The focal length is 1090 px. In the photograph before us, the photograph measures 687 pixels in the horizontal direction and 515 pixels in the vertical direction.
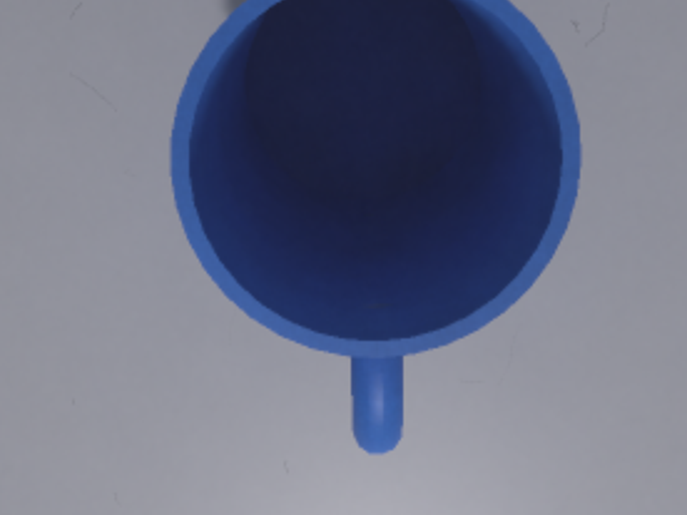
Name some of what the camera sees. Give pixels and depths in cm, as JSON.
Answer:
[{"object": "mug", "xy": [374, 162], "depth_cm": 28.2}]

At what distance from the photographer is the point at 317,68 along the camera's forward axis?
0.275m

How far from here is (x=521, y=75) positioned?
0.202m

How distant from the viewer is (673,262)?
0.293 meters

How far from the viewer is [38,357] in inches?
11.84

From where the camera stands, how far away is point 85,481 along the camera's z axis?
12.25 inches

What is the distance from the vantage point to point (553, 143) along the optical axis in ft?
0.593

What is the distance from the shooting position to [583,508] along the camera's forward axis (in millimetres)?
314
